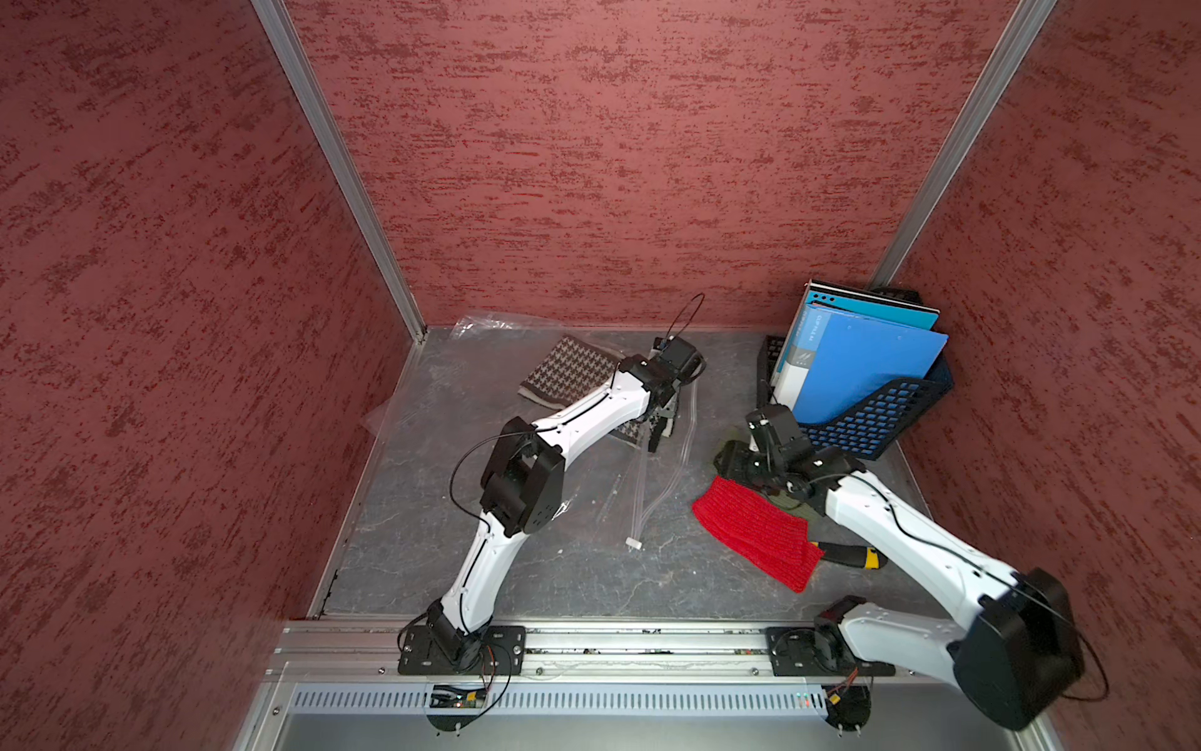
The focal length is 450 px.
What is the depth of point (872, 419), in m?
0.888
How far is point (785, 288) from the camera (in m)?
1.148
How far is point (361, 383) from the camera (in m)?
1.016
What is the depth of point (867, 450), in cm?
97.2
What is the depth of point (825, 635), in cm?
66.3
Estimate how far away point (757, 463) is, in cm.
70.9
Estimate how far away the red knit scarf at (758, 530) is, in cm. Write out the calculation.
Actual span: about 12.3 cm
Endpoints: (741, 555), (776, 505)
Span in pixels = sqrt((776 - 741)^2 + (555 - 505)^2) = 61 px
Depth = focal length * actual span / span in pixels = 450 * 12.3 / 61 = 90.7 cm
